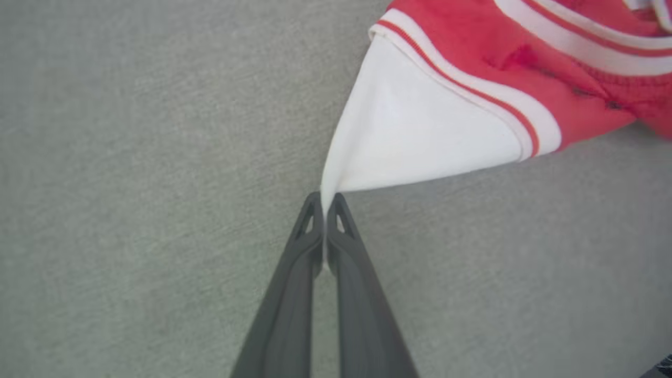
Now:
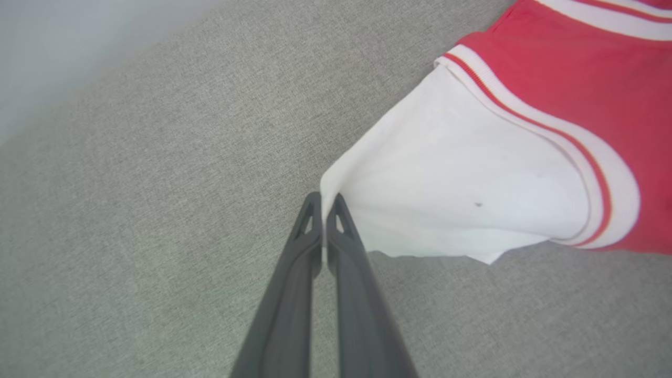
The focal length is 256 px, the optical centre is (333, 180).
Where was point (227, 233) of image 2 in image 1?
[132, 41]
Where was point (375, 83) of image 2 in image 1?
out of view
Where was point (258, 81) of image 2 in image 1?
out of view
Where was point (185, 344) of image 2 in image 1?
[72, 140]
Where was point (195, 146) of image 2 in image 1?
out of view
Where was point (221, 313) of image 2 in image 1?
[114, 110]
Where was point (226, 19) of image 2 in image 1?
out of view
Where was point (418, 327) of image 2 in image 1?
[308, 125]
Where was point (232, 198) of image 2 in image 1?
[143, 13]
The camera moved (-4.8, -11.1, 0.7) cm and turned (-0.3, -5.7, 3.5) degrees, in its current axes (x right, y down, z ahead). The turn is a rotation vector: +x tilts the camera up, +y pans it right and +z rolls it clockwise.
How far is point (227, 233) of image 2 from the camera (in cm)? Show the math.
Same point in image 1: (132, 41)
Lens distortion: too large to triangulate
Depth ≈ 15.6 cm
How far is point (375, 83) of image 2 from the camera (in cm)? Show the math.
Same point in image 1: out of view, so can't triangulate
Depth ≈ 16.7 cm
